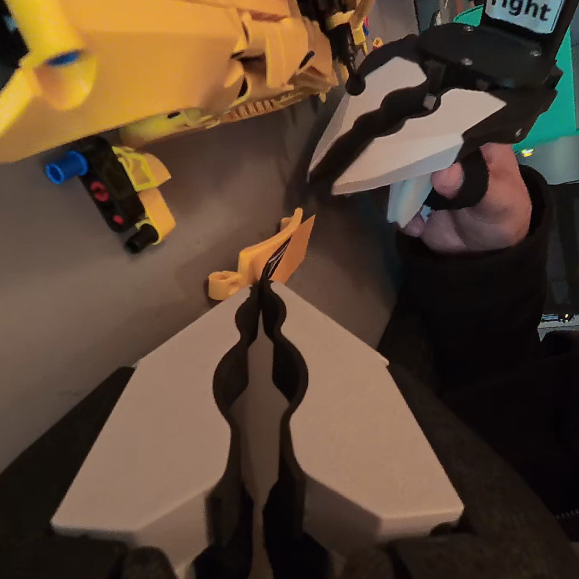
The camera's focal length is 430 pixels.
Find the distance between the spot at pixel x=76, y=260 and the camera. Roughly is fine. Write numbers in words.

eleven centimetres

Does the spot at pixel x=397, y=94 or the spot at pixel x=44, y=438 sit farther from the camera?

the spot at pixel x=397, y=94

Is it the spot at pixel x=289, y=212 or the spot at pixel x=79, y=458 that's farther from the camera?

the spot at pixel x=289, y=212

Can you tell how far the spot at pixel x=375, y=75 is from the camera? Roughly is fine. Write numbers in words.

twenty-four centimetres

